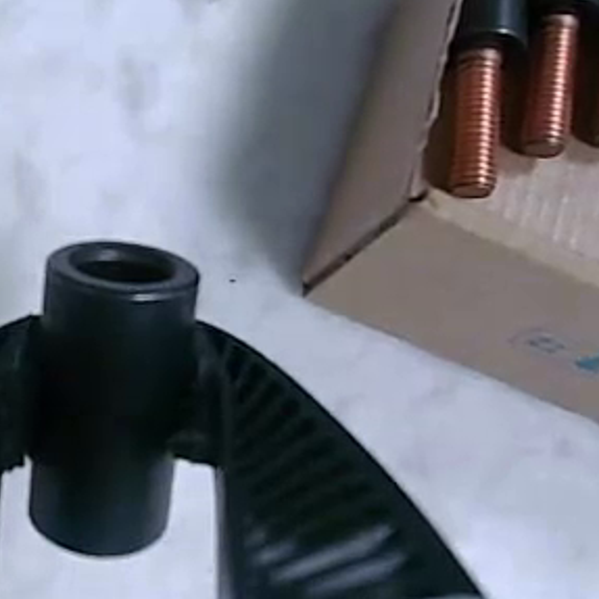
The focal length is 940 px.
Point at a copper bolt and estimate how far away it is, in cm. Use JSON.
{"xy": [552, 82], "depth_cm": 19.6}
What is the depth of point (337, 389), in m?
0.18
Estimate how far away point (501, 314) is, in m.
0.16
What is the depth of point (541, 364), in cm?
17.2
